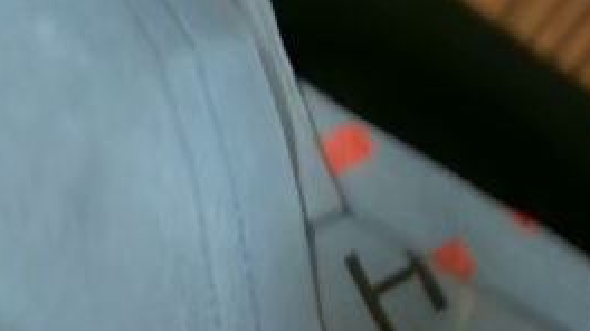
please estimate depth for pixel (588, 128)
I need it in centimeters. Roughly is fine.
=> 14
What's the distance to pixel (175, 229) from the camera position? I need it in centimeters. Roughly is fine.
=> 12
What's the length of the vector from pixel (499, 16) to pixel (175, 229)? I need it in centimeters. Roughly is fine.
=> 8
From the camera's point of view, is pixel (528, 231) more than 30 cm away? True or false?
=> false
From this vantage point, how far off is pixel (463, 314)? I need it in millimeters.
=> 123
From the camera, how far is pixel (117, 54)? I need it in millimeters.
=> 123
